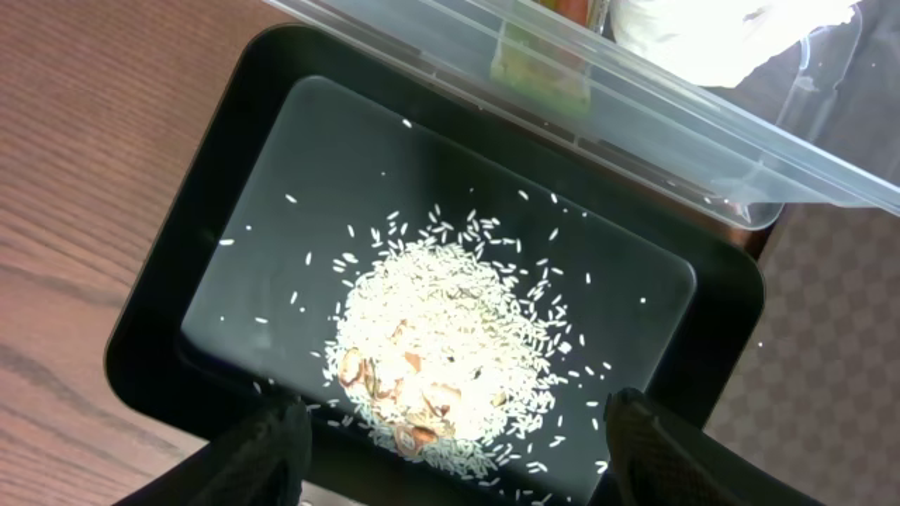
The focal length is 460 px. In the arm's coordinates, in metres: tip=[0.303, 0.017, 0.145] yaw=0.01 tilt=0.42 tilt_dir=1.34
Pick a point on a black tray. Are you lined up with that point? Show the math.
Black tray: pixel (198, 398)
Spot straight below the gripper: (421, 305)
Offset right in the picture ≈ -0.110 m
Offset up in the picture ≈ -0.046 m
Picture right, in the arm's axes = (cos(yaw), sin(yaw)) = (cos(0.01), sin(0.01)) = (1.000, 0.010)
Picture up, in the arm's axes = (-sin(yaw), cos(yaw)) = (-0.010, 1.000)
Move = offset right · picture right + offset up · picture up = -0.110 · (1.000, 0.010) + (-0.046) · (-0.010, 1.000) = (-0.110, -0.047) m
Goal = tip + move = (0.303, 0.017) + (-0.110, -0.047) = (0.193, -0.030) m
Length of the move = √((-0.110)² + (-0.047)²) = 0.120 m
Lined up (within 0.02 m)? 0.120 ≥ 0.02, so no
